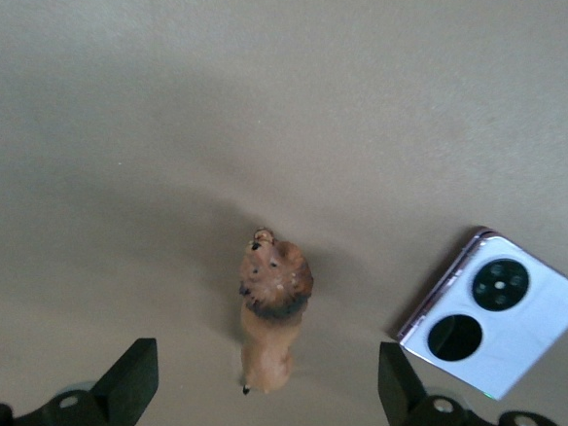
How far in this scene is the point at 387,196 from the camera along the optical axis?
207 mm

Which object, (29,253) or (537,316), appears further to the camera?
(29,253)

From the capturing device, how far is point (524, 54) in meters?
0.19

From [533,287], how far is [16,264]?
0.998ft

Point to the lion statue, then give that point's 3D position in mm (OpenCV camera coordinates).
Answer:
(271, 317), at (-5, 43, 155)

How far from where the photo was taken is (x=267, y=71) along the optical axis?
0.20 metres

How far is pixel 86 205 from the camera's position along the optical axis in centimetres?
22.0

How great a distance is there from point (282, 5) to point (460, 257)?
0.537 feet

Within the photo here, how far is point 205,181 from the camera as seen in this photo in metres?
0.21

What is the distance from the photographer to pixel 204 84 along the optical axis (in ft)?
0.65

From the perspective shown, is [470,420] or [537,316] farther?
[537,316]

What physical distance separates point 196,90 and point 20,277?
16.1 cm

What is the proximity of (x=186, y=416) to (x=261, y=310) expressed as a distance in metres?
0.15

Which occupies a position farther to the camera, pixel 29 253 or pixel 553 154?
pixel 29 253

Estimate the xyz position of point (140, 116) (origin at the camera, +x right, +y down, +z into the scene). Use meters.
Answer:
(-0.077, -0.052, 0.206)

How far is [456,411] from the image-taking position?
0.328 feet

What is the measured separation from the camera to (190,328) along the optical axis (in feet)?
0.78

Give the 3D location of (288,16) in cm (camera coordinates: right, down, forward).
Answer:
(0.2, -9.8, 18.9)
